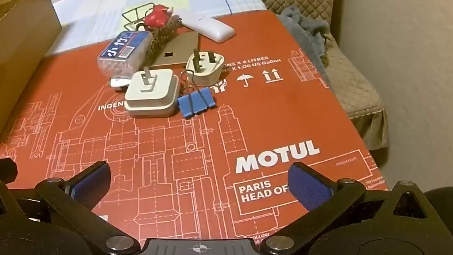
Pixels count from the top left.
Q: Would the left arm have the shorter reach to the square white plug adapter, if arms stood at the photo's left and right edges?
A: yes
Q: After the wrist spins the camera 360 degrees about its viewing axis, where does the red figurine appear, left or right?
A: left
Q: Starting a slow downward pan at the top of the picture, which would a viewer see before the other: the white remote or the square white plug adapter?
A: the white remote
